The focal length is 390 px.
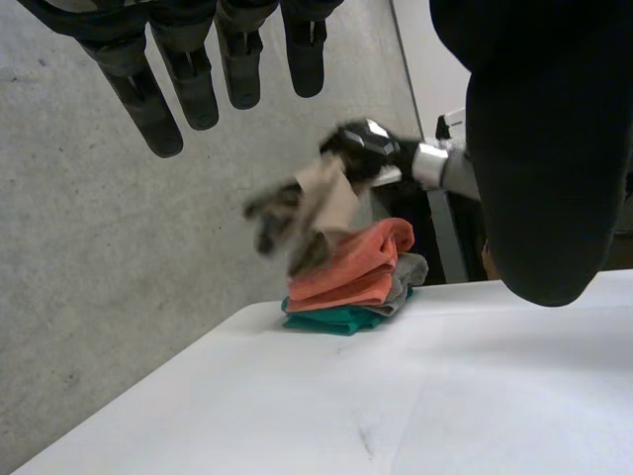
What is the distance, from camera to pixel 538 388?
40.2 cm

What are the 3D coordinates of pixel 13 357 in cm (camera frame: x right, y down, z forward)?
(-45.5, 17.5, 57.6)

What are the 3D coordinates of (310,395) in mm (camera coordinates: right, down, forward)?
(-10, 205, 514)

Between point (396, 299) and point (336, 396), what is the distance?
0.22 meters

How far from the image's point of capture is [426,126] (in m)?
2.57

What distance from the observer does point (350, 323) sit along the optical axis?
25.23 inches

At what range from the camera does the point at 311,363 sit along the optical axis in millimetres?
597

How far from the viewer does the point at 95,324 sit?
0.68 m

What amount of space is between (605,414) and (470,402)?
11.8 centimetres

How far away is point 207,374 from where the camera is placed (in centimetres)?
66.9

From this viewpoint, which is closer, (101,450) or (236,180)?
(101,450)

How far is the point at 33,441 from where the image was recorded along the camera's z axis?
583 millimetres

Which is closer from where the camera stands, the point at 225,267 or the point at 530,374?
the point at 530,374

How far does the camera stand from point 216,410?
0.55 metres

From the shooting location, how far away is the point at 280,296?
3.727 ft

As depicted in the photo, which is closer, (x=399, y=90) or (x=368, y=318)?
(x=368, y=318)

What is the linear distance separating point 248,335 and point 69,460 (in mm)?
344

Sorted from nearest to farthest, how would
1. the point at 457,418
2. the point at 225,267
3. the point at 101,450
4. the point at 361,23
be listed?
the point at 457,418 < the point at 101,450 < the point at 225,267 < the point at 361,23

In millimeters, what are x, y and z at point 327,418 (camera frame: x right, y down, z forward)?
(12, 210, 458)

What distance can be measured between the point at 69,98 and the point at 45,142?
0.10 m

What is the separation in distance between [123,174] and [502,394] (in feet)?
2.45

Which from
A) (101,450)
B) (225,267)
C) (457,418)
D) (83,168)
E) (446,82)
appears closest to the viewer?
(457,418)

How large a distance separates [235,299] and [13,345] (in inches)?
18.74
